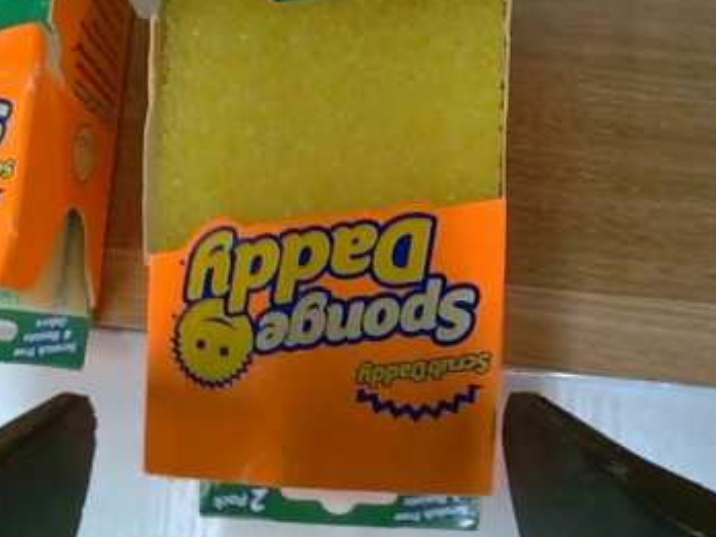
| distance from camera to the spot at 531,210 | 20.1 cm |
| range to the spot at 210,468 | 15.1 cm |
| camera-to-spot at 568,274 distance | 19.8 cm |
| camera range to the spot at 219,157 | 15.8 cm |
| depth reading for the spot at 517,116 | 20.4 cm |
| the spot at 210,468 to the spot at 585,291 straight line | 10.0 cm |
| the spot at 585,291 camera depth | 19.8 cm |
| 3D dist the spot at 568,274 to the spot at 531,210 | 1.8 cm |
